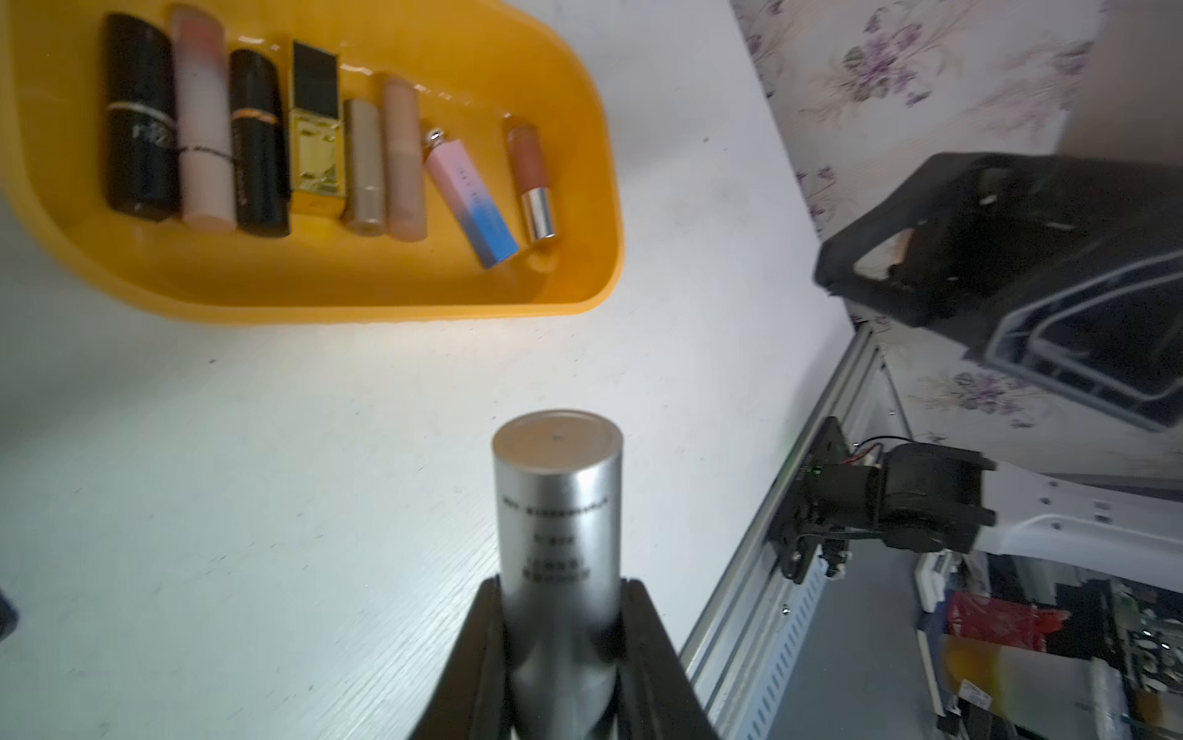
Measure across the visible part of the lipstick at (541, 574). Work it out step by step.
Actual span ~ 2.0 cm
Opposite edges: (498, 574), (620, 574)
Span in pixels = 620 - 498 = 122 px
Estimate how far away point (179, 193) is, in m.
0.177
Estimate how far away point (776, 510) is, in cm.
44.2
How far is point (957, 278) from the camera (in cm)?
17.9
